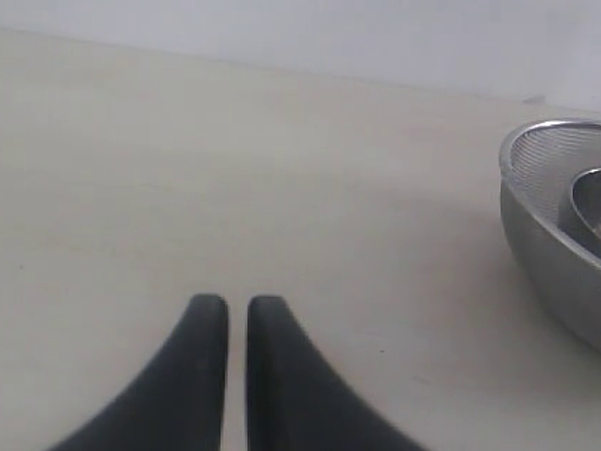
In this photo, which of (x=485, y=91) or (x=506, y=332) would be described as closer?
(x=506, y=332)

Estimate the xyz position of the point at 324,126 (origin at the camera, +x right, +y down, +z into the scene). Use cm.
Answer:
(2.0, -8.4, 58.6)

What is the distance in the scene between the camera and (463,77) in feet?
2.28

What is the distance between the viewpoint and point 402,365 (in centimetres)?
37.2

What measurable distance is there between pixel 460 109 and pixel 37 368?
477 millimetres

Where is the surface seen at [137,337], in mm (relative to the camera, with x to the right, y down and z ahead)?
(-82, 56, 349)

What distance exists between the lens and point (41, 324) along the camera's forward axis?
343 mm

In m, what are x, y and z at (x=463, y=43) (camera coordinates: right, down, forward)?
(0.155, -0.175, 0.671)

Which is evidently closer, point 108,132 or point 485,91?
point 108,132

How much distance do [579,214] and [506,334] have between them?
79 millimetres

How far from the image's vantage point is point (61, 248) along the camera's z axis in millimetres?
392

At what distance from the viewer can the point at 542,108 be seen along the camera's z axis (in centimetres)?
71.0

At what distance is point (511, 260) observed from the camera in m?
0.47

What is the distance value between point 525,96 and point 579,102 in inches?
2.17

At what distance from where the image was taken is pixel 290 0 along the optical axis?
634mm

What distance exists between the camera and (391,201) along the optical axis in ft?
1.66

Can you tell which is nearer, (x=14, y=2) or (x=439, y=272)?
(x=439, y=272)

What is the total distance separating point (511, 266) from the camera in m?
0.47

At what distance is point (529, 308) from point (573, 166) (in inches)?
4.36

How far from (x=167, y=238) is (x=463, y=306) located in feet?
0.59

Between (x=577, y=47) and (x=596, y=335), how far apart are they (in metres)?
0.39
